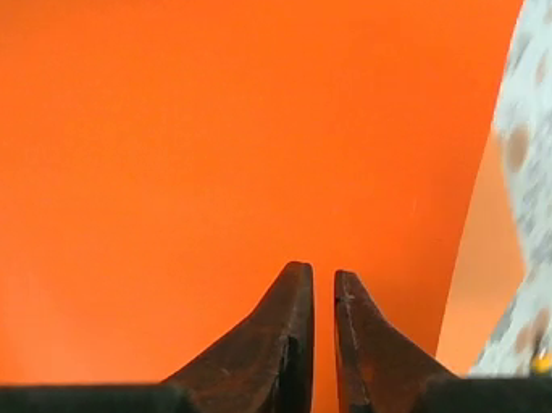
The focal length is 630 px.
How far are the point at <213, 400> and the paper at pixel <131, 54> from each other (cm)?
17.3 cm

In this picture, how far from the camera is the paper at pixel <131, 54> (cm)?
22.3 cm

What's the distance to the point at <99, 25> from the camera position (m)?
0.214 m

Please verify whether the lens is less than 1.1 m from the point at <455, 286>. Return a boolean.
true

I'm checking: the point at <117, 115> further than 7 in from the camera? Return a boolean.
true

